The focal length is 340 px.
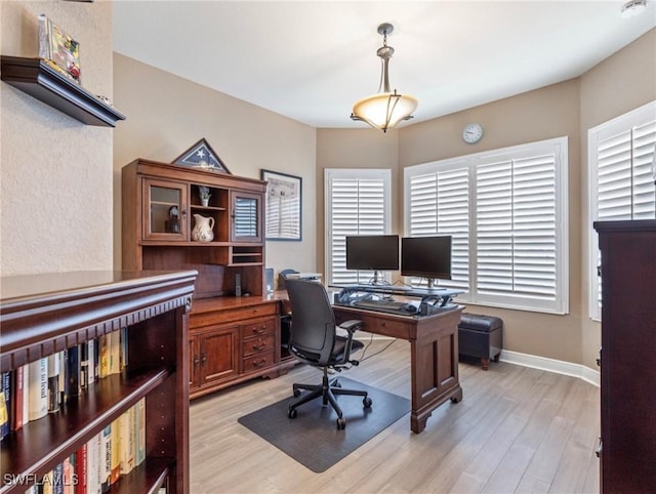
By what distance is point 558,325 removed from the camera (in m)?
3.44

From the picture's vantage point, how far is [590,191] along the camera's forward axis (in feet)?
10.3

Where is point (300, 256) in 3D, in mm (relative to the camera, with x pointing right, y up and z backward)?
(-351, -126, -4336)

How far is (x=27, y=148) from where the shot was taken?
98cm

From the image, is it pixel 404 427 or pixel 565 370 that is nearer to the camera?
pixel 404 427

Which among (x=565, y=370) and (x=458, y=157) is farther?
(x=458, y=157)

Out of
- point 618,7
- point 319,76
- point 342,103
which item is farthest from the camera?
point 342,103

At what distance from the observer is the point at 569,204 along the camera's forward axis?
3.36 metres

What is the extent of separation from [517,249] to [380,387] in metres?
2.11

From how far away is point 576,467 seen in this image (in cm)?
199

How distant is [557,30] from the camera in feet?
8.41

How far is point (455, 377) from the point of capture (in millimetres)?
2834

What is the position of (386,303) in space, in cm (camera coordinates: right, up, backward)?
(48, -47, -276)

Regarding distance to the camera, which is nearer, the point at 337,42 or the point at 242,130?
the point at 337,42

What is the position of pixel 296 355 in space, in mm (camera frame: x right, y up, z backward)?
(-253, -876, -2717)

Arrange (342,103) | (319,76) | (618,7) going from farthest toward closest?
(342,103) → (319,76) → (618,7)

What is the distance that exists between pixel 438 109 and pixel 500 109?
26.8 inches

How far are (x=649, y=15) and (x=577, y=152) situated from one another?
117 cm

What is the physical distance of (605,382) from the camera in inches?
49.0

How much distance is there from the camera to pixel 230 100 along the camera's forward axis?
363 centimetres

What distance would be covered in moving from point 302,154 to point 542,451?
3791 mm

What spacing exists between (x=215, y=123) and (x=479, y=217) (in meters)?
3.13

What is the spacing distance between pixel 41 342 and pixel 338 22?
265 centimetres
